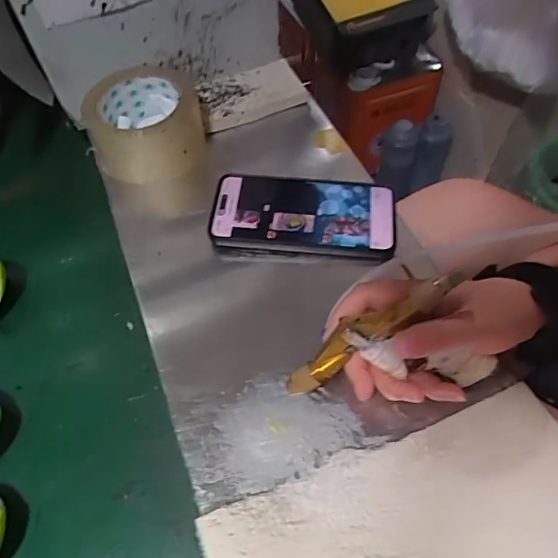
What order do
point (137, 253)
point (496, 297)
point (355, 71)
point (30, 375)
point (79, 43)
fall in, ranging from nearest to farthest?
point (496, 297) → point (30, 375) → point (79, 43) → point (137, 253) → point (355, 71)

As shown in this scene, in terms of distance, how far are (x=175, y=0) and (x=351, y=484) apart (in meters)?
0.43

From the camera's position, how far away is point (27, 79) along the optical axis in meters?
0.44

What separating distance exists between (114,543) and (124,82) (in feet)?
1.28

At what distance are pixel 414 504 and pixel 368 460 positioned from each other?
0.04m

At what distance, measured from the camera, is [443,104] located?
1073 mm

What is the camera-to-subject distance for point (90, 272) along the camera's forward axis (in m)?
0.43

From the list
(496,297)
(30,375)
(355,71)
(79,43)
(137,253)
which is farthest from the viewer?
(355,71)

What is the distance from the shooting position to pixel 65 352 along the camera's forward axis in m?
0.41

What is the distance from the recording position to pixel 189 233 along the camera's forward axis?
67.2 centimetres

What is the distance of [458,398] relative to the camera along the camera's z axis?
0.32m

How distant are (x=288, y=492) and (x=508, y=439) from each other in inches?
5.78

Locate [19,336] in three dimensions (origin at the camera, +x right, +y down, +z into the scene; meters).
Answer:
(-0.223, 0.050, 0.419)

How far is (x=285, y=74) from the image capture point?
516mm

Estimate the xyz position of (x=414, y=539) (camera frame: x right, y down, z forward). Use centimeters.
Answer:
(8.1, 15.6, 29.2)

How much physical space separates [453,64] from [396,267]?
2.744ft

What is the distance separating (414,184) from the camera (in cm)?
111.6

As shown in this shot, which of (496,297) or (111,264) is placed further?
(111,264)

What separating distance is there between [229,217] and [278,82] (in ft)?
0.59

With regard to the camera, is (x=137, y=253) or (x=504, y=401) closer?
(x=504, y=401)

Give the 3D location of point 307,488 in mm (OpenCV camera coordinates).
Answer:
(18, 133, 310)

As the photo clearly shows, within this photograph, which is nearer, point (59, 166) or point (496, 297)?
point (496, 297)

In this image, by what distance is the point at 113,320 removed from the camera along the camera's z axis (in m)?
0.42
